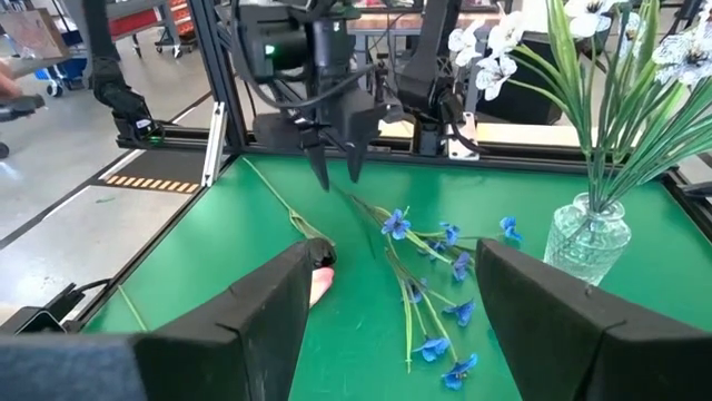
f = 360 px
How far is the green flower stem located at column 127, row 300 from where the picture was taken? 43 cm.
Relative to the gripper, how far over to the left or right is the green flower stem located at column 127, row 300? 28 cm left.
